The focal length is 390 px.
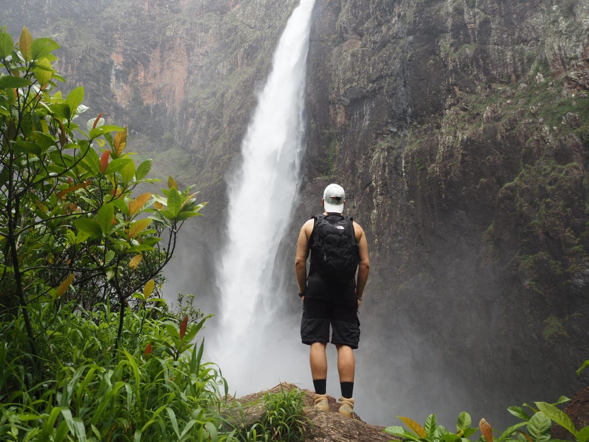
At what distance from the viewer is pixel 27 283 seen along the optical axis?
2539 millimetres

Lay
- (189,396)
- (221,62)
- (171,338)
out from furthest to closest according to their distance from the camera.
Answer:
(221,62) → (171,338) → (189,396)

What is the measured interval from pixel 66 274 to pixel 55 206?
2.28 ft

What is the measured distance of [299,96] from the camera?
20531mm

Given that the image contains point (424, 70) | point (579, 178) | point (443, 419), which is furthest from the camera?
point (424, 70)

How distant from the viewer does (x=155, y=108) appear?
32812mm

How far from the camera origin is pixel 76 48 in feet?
104

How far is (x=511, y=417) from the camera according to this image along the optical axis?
10.2 metres

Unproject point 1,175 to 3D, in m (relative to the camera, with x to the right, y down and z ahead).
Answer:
(-1.44, -0.22, 1.93)

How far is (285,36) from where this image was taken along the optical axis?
2369 cm

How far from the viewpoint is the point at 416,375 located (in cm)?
1278

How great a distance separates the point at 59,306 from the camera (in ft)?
9.00

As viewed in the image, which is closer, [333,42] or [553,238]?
[553,238]

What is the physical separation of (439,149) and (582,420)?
12.2m

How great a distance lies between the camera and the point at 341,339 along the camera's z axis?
310 centimetres

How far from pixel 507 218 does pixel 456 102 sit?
15.2ft

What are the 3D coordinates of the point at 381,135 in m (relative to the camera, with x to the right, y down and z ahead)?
(3.54, -3.46, 15.92)

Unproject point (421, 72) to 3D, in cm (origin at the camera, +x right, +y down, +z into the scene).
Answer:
(482, -563, 1486)

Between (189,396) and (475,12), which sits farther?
(475,12)

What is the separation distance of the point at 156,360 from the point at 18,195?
1095mm

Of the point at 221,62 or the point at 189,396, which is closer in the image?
the point at 189,396

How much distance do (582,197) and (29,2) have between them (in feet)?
133

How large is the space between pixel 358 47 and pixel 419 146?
23.0 feet
